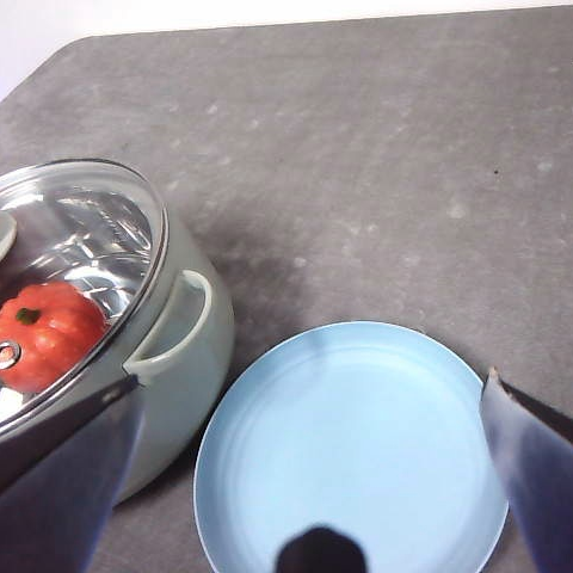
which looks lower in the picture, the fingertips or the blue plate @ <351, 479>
The blue plate @ <351, 479> is lower in the picture.
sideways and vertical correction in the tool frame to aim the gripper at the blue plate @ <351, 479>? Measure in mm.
Shift 25 millimetres to the right and 170 millimetres down.
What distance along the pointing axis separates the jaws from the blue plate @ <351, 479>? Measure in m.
Still 0.163 metres.
